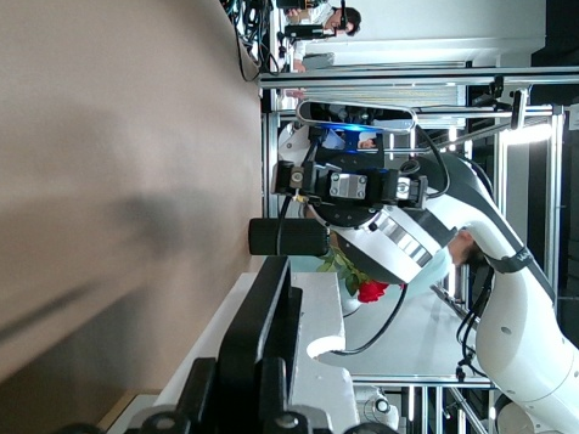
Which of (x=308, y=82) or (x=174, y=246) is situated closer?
(x=174, y=246)

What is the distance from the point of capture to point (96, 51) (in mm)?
363

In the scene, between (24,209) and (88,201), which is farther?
(88,201)

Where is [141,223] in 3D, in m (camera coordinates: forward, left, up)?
(0.465, 0.148, -0.006)

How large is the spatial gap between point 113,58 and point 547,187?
2.146 meters

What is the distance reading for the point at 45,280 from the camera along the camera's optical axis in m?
0.297

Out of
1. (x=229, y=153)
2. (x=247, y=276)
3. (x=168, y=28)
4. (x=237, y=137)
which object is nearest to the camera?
(x=247, y=276)

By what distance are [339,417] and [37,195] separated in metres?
0.226

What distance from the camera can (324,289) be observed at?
0.985 feet

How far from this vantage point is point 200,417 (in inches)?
4.86

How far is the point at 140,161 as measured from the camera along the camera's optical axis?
0.459m

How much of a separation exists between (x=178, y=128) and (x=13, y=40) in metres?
0.325

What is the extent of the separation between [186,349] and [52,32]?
0.449m

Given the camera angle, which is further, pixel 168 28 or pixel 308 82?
pixel 308 82

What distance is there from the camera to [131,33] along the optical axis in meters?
0.433

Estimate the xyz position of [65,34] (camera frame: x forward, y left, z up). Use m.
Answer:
(0.316, 0.156, 0.127)

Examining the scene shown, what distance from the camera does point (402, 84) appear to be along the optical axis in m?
1.391

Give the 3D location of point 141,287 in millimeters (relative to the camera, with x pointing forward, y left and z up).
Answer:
(467, 149, -71)

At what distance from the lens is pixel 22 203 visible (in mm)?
273

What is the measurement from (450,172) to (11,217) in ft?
1.497

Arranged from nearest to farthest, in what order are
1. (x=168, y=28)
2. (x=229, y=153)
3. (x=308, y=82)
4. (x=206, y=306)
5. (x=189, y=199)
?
(x=168, y=28)
(x=189, y=199)
(x=206, y=306)
(x=229, y=153)
(x=308, y=82)

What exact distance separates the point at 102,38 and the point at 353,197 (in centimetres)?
25.2

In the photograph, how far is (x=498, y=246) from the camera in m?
0.567
